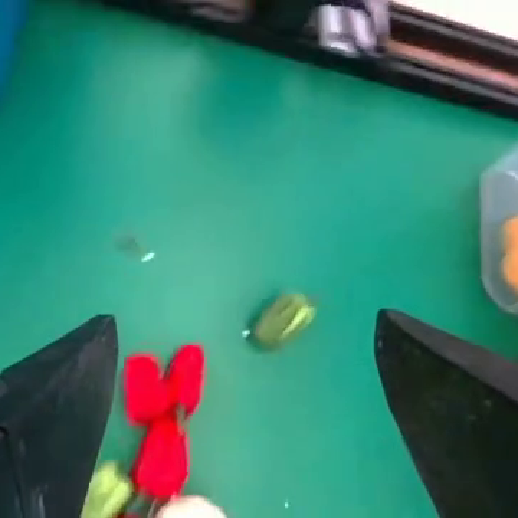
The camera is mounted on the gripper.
the on-screen vertical direction for getting the green chili to the small red chilies is down
If the small red chilies were picked up and set down at the green chili, it would have traveled across the image to the right.
